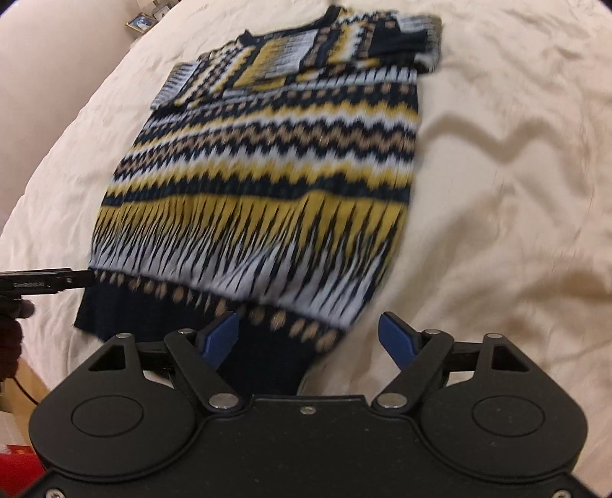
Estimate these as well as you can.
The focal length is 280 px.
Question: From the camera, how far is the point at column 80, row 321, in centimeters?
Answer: 26.1 centimeters

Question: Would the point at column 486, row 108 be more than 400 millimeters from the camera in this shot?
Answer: No

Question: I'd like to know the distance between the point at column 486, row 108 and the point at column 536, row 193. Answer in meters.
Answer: 0.088 meters

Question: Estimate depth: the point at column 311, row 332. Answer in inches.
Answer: 6.6 inches

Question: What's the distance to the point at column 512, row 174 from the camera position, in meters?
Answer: 0.167 meters

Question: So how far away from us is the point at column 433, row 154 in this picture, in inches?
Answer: 7.5 inches

